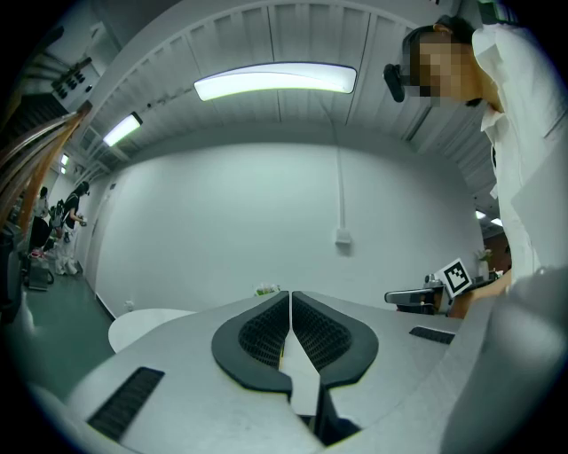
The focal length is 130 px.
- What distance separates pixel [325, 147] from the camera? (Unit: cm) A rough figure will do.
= 107
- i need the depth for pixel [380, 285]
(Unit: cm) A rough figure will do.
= 71
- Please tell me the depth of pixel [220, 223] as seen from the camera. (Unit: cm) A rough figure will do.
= 90
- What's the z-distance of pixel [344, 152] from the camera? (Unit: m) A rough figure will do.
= 1.04
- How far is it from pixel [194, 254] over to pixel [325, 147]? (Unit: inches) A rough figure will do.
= 54
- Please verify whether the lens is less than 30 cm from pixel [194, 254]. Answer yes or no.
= no
